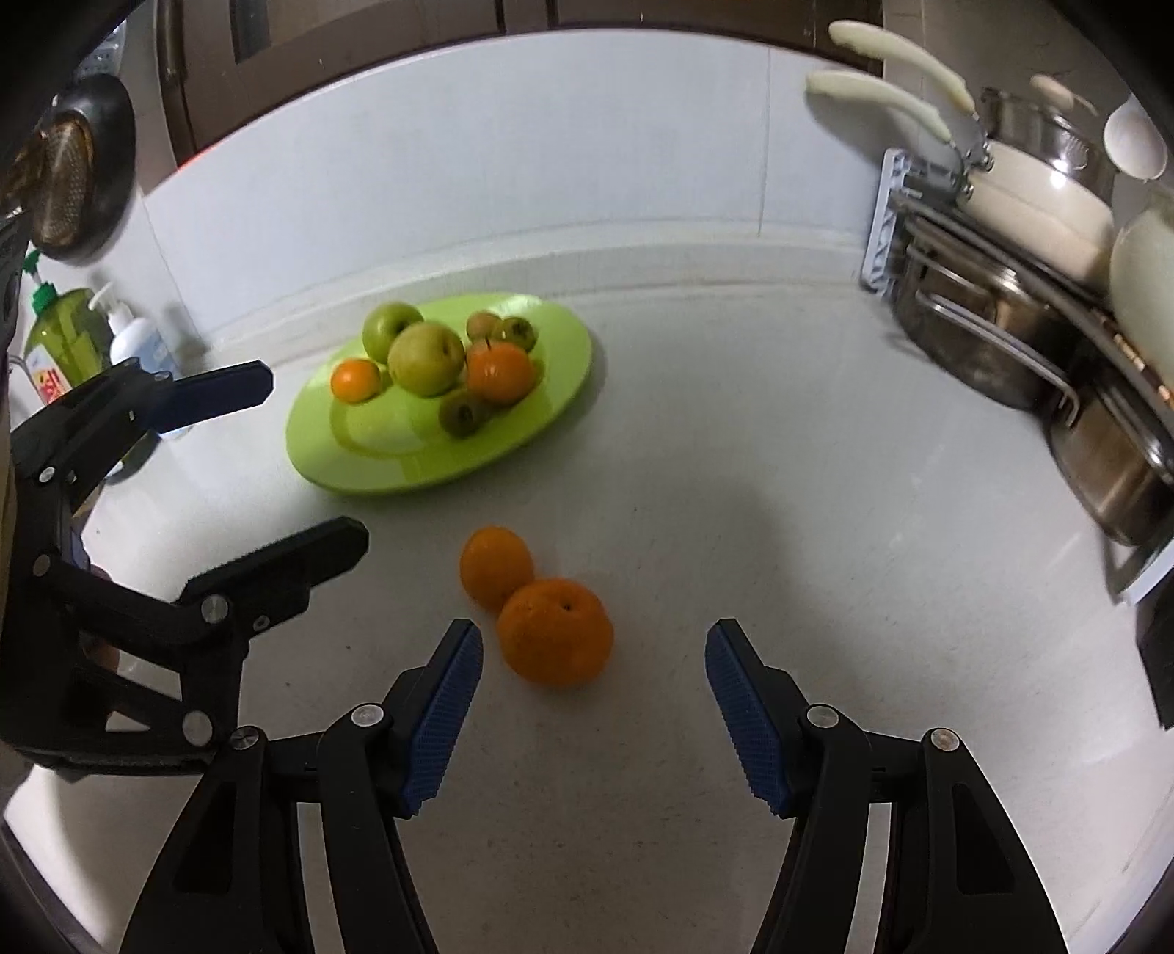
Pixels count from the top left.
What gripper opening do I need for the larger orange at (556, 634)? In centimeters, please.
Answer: The larger orange at (556, 634): about 4.0 centimeters.
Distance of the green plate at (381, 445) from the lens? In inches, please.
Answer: 10.3 inches, roughly.
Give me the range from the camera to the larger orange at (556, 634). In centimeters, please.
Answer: Looks like 15.0 centimeters.
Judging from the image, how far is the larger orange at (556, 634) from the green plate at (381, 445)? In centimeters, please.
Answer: They're about 18.4 centimeters apart.
